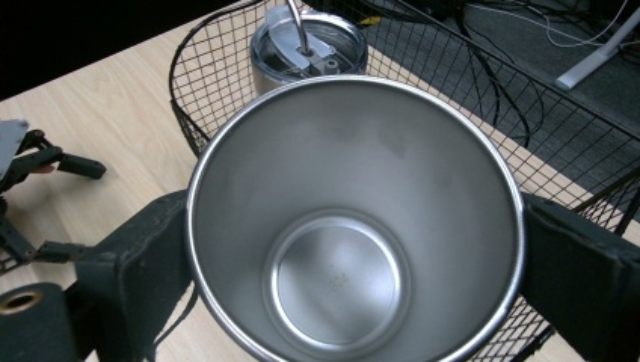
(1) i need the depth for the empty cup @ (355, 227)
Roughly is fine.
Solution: 127 millimetres
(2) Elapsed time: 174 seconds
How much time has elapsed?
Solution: 174 seconds have elapsed.
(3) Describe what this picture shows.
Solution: Looking down from a gripper, the picture shows an empty silver metal cup held between black fingers, with a black wire basket, another tumbler with a lid and straw, a light wooden table and some cables on a grey floor behind it.
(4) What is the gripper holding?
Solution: The gripper is holding a metal cup between its two black fingers.
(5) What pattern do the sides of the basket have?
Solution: The sides of the basket have a grid pattern made of thin black wire.
